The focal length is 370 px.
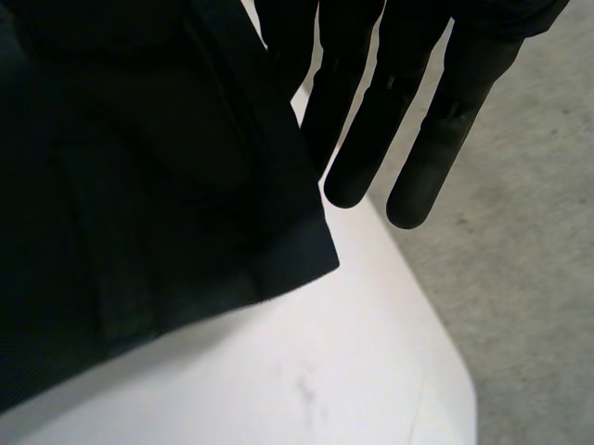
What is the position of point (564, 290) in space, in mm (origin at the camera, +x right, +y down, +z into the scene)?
(377, 99, 504)

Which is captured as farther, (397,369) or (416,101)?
(416,101)

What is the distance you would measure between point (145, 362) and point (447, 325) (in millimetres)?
531

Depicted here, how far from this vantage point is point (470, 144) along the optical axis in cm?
52.3

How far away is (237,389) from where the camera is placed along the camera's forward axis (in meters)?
0.205

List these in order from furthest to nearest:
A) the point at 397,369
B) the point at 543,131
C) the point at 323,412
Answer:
the point at 543,131, the point at 397,369, the point at 323,412

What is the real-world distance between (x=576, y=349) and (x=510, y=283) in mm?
123

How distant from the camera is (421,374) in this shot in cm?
42.1

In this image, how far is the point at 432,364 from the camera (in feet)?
1.517

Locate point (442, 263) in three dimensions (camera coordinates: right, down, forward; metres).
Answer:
(0.232, 0.069, 0.571)

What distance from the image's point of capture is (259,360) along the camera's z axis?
0.230 meters

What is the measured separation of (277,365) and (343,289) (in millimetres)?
144

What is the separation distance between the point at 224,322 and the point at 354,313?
17.3cm

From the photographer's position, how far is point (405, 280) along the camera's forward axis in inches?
21.36

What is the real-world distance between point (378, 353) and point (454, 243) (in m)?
0.274

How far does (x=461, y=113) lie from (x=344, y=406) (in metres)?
0.237

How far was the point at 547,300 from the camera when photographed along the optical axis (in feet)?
1.695

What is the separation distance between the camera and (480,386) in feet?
1.902

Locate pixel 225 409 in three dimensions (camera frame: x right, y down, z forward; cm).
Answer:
(-3.6, 10.1, 19.3)

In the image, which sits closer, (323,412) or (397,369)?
(323,412)

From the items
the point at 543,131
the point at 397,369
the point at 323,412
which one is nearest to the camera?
the point at 323,412

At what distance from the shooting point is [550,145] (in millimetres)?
482
